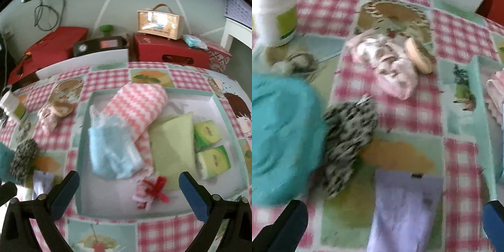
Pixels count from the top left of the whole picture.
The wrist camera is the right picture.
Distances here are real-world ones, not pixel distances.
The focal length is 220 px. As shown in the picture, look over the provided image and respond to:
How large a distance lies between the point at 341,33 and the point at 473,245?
0.298 metres

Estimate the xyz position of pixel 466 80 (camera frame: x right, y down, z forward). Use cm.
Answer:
(12.1, -6.5, 28.2)

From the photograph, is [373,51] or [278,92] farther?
[373,51]

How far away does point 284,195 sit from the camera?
102mm

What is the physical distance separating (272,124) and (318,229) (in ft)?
0.349

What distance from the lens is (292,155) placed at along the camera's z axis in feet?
0.356

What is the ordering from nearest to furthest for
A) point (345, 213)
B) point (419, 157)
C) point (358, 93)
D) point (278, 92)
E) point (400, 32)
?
point (278, 92), point (345, 213), point (419, 157), point (358, 93), point (400, 32)

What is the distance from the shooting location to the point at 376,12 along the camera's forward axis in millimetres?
306

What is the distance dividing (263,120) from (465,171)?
0.197m

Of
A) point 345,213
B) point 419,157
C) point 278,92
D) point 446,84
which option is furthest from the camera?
point 446,84

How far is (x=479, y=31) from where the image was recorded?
34.7cm

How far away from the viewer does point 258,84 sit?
0.397 ft

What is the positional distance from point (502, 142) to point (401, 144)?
0.135 metres

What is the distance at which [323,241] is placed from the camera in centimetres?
16.5

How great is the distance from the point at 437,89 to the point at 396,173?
0.416 feet

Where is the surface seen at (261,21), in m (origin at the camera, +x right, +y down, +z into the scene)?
(-0.130, -0.118, 0.200)

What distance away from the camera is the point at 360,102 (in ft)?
0.590

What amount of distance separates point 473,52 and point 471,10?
18.1cm

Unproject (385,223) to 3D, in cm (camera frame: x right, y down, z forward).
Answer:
(0.5, 8.0, 17.0)

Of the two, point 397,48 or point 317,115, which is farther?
point 397,48

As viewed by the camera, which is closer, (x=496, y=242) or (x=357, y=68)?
(x=496, y=242)

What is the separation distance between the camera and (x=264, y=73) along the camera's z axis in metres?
0.226

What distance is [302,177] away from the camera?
110 mm
